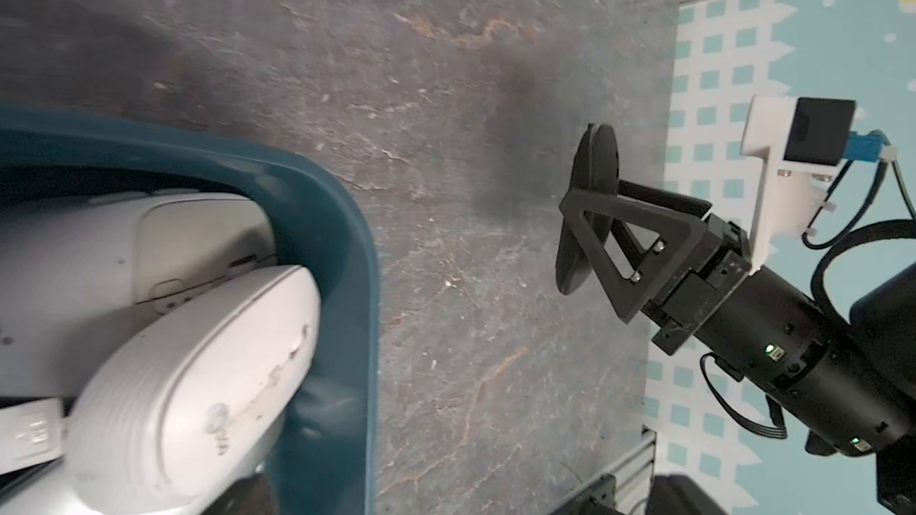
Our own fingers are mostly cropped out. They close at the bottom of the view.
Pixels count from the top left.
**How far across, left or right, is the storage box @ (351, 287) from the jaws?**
Around 4.4 centimetres to the left.

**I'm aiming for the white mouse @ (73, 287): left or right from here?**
Easy: left.

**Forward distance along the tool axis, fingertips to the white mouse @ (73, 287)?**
5.7 centimetres from the fingertips.

